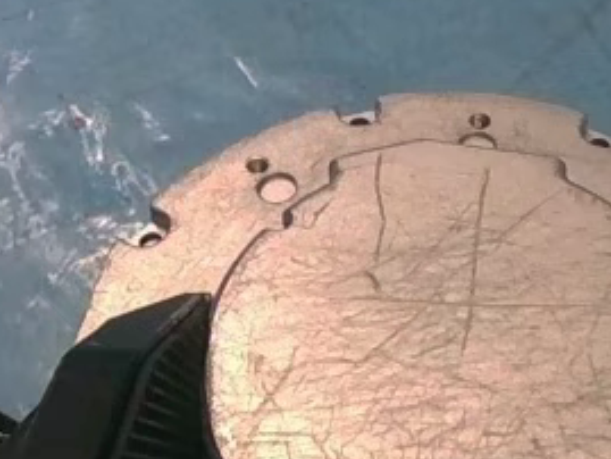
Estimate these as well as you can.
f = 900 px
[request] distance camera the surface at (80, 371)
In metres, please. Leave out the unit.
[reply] 0.083
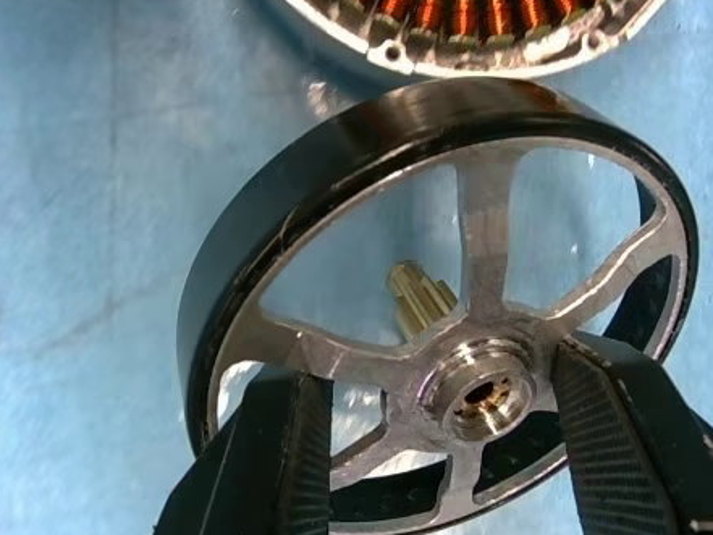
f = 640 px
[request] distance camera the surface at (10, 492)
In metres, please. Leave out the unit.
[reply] 0.163
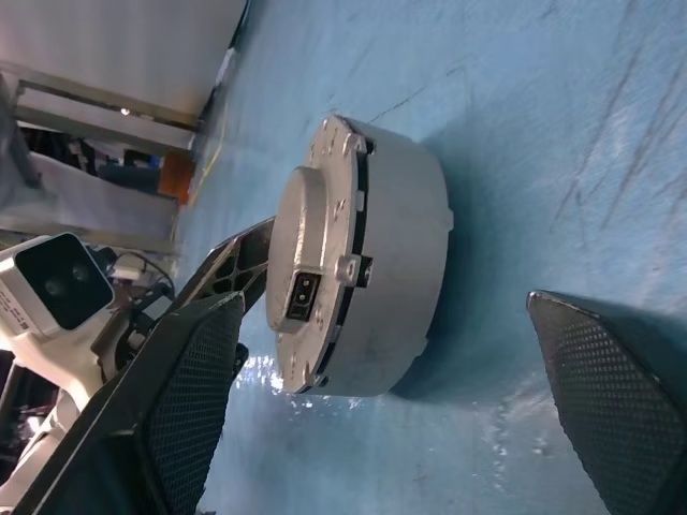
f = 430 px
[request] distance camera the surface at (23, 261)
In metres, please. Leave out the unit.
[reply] 0.173
